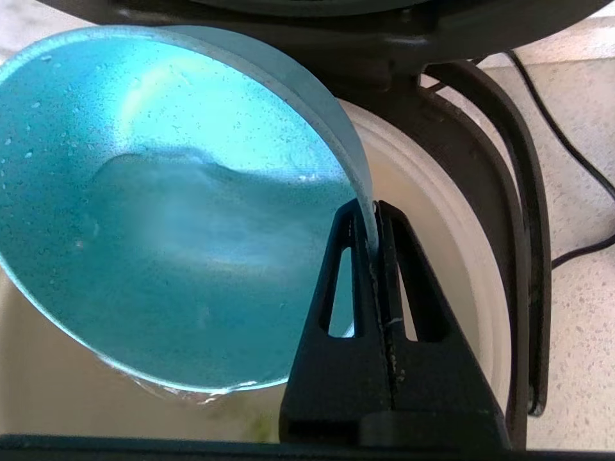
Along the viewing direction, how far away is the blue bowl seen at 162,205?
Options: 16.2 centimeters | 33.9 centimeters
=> 16.2 centimeters
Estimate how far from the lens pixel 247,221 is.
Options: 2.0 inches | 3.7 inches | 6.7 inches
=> 6.7 inches
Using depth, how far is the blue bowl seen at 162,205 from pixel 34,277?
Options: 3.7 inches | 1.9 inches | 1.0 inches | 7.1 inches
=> 1.9 inches
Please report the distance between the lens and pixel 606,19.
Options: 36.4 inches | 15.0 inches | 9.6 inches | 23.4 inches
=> 15.0 inches
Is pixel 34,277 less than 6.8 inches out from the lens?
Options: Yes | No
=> Yes
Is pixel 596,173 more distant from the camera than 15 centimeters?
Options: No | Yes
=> Yes
